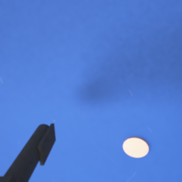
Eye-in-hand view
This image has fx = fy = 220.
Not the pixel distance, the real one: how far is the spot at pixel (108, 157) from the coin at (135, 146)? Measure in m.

Just about 0.03 meters.

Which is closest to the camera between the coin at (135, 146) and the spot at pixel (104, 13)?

Looks like the spot at pixel (104, 13).

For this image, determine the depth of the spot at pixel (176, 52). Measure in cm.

I'd say 13 centimeters.

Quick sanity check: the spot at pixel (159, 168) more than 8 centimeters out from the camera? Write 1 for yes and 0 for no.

1

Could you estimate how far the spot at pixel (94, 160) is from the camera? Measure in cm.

About 19 centimeters from the camera.

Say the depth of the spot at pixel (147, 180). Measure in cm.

19 centimeters from the camera.

